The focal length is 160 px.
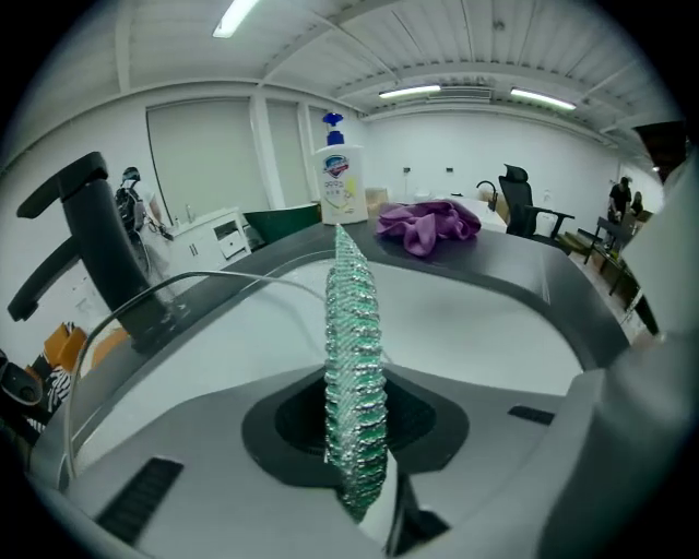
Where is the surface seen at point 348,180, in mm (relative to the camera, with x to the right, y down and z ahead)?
(0, -175, 259)

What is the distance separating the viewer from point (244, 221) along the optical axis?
210.3cm

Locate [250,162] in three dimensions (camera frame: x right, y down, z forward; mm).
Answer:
(-1566, -1917, 2060)

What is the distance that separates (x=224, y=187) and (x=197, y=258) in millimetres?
1225

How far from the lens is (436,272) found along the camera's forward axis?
0.15 m

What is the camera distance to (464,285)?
138mm

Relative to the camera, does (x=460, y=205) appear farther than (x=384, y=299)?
Yes

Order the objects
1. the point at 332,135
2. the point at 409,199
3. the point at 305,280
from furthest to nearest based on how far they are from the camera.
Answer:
the point at 409,199 → the point at 332,135 → the point at 305,280

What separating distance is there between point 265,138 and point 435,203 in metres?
3.14

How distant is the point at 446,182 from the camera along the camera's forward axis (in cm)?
341.6

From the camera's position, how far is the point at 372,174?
14.026 feet

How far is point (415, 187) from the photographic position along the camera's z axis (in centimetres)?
388.4

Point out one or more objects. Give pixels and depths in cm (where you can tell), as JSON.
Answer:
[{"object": "black faucet", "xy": [97, 251]}, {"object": "soap bottle", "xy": [339, 179], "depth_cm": 25.7}]

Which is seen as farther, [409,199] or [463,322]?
[409,199]

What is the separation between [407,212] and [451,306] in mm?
161

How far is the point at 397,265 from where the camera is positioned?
0.18 metres

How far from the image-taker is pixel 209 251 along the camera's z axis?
1.53m

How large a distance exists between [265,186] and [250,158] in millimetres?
519
